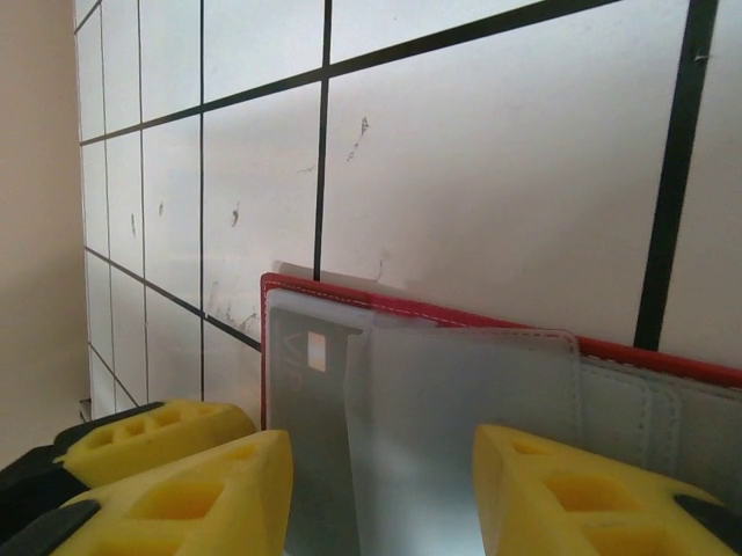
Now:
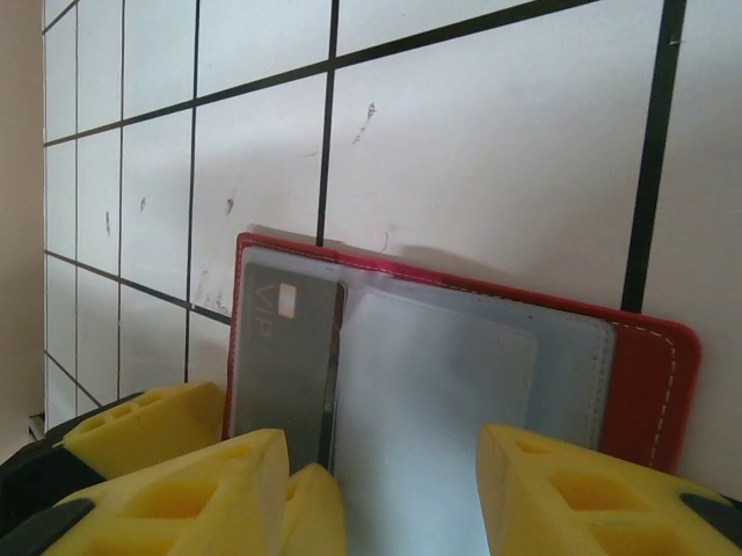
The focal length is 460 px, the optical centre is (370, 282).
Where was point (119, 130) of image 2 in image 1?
[140, 133]
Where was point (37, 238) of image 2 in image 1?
[78, 234]
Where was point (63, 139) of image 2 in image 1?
[94, 139]
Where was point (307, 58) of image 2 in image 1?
[302, 65]
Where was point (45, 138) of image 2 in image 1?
[81, 137]
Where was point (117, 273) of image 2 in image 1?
[142, 275]
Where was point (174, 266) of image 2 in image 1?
[189, 274]
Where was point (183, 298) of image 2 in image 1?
[198, 306]
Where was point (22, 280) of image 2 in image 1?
[67, 275]
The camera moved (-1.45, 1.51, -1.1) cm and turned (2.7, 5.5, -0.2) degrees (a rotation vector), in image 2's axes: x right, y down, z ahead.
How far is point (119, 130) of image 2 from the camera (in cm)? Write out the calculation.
Same point in image 1: (140, 133)
Lens distortion: small
Corrected for the turn = (140, 133) rotated by (-2.7, -5.5, 0.2) degrees = (86, 148)
Disparity in x = 86 − 119 = -33 px
Pixels from centre = 86 − 370 = -284 px
Depth = (focal length × move right − pixels from centre × move ahead) ÷ disparity = (460 × (-1.45) − (-284) × (-1.1)) ÷ (-33) = (-667 − 312.4) ÷ (-33) = -979.4 ÷ (-33) = 29.7 cm
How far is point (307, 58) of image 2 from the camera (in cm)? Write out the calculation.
Same point in image 1: (302, 65)
Lens distortion: small
Corrected for the turn = (302, 65) rotated by (-2.7, -5.5, 0.2) degrees = (259, 87)
Disparity in x = 259 − 307 = -48 px
Pixels from centre = 259 − 370 = -111 px
Depth = (focal length × move right − pixels from centre × move ahead) ÷ disparity = (460 × (-1.45) − (-111) × (-1.1)) ÷ (-48) = (-667 − 122.1) ÷ (-48) = -789.1 ÷ (-48) = 16.4 cm
